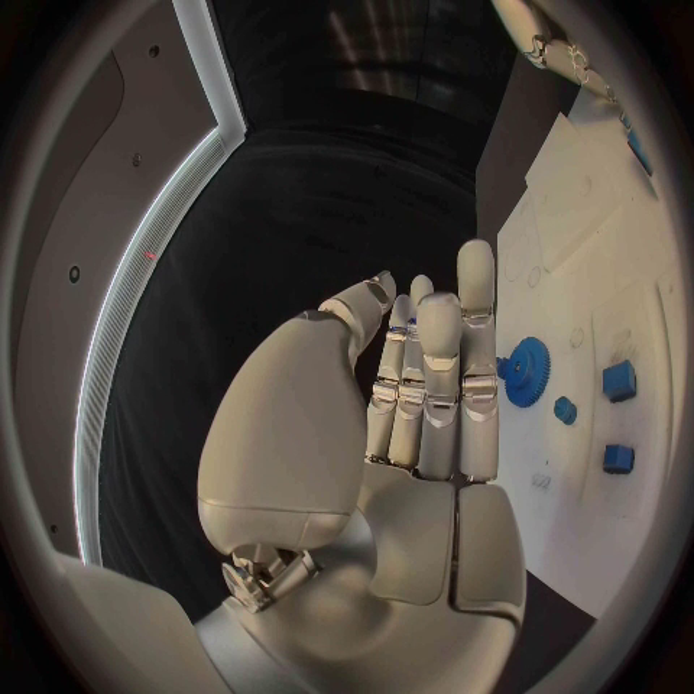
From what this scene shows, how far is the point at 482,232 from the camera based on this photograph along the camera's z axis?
36.2 centimetres

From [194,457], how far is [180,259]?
0.962 meters

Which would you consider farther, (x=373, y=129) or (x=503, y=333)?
(x=373, y=129)

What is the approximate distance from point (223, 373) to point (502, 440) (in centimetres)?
83.3

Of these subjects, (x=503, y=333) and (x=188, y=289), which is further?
(x=188, y=289)

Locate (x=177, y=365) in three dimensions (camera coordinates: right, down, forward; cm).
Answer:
(-81.3, 6.9, 70.5)

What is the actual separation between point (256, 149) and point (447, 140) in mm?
1372

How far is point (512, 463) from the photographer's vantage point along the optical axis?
0.142 m

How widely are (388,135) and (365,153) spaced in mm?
248

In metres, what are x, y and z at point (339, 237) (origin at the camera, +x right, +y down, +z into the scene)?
(-0.043, -0.359, 0.755)

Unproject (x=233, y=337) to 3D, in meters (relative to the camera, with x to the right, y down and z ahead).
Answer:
(-0.464, -0.030, 0.700)

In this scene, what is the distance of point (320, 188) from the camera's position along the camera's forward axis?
2.810 ft

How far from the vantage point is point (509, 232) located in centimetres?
24.1

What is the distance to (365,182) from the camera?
830 mm

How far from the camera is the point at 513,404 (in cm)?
15.7

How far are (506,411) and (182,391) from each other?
105.0cm

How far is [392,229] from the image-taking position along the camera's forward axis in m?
0.738

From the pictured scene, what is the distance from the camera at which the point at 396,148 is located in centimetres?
89.3

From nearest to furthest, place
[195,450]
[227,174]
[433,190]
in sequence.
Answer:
[195,450] → [433,190] → [227,174]

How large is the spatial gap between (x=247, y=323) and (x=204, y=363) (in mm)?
250

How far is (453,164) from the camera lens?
831 mm

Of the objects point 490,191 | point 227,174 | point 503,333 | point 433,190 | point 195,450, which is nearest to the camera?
point 503,333

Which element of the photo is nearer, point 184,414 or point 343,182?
point 184,414
